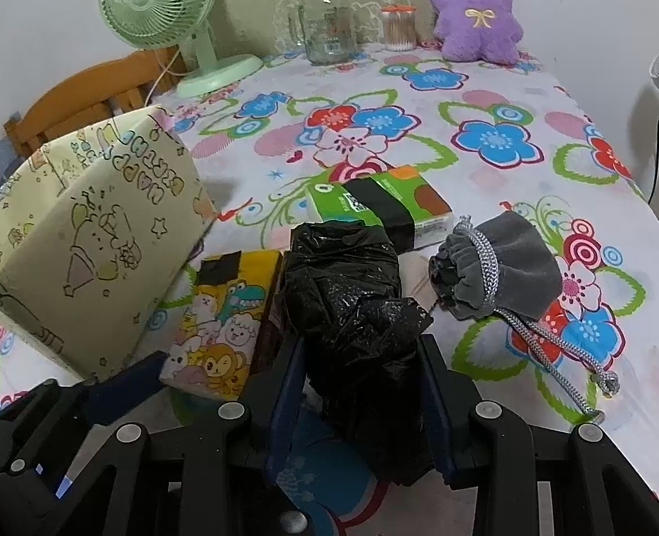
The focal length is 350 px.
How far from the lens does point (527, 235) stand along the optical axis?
0.474 ft

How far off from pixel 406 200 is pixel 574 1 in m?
0.62

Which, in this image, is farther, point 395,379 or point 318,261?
point 318,261

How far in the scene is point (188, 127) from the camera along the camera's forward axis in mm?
413

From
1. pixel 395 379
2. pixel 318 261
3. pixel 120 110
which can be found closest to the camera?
pixel 395 379

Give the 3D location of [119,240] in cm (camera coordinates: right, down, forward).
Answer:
(-11.7, -1.4, 16.7)

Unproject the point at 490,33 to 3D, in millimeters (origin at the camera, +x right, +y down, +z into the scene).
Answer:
(224, -336, 373)

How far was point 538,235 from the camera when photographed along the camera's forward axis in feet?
0.47

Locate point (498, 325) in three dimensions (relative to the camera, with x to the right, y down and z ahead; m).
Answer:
(0.082, 0.029, 0.155)

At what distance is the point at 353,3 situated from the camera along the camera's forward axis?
50.2 cm

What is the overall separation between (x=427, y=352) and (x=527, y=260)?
2.82 inches

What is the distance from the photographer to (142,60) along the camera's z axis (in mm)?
614

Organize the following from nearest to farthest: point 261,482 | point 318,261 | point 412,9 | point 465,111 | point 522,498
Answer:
point 522,498
point 261,482
point 318,261
point 465,111
point 412,9

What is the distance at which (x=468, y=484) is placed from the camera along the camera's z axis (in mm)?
65

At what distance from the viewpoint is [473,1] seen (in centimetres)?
36.2

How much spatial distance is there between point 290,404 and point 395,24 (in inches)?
22.63

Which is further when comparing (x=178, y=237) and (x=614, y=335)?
(x=178, y=237)

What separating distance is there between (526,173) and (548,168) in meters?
0.02

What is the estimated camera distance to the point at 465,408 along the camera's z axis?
78mm

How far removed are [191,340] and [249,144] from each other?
0.781 ft

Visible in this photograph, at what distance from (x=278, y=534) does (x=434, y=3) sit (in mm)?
615

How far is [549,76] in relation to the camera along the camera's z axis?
0.36 meters

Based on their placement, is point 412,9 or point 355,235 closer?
point 355,235
